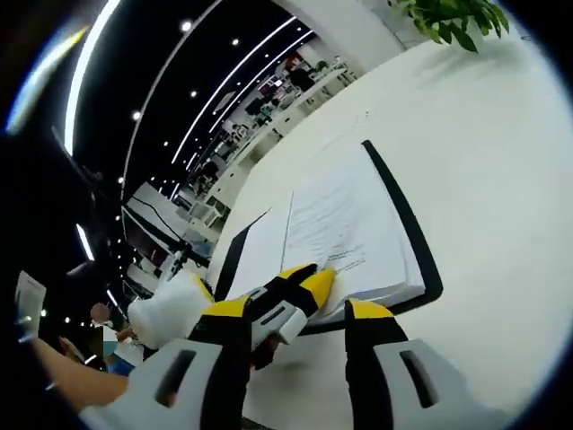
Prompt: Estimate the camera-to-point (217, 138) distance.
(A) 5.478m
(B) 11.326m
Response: A

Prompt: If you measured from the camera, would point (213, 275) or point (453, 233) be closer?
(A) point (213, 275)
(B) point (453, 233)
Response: B

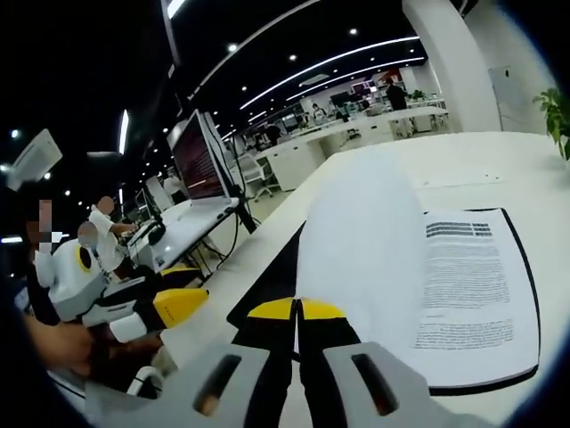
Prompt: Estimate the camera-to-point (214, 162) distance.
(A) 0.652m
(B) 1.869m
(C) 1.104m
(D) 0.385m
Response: D

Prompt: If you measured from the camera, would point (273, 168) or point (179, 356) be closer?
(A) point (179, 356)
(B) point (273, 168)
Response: A

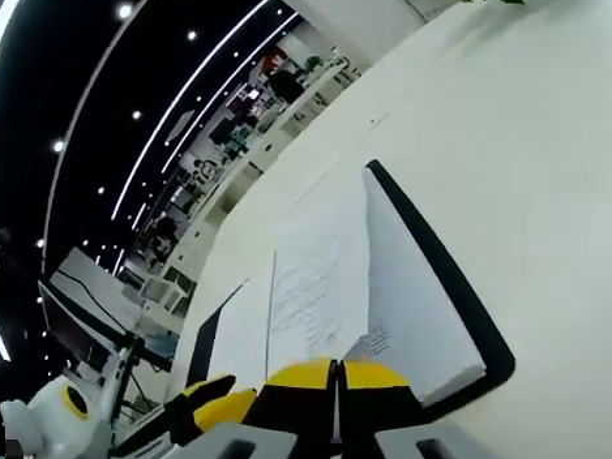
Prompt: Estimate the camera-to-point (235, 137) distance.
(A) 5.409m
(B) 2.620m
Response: A

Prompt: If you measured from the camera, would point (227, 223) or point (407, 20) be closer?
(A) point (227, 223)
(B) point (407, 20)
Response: A

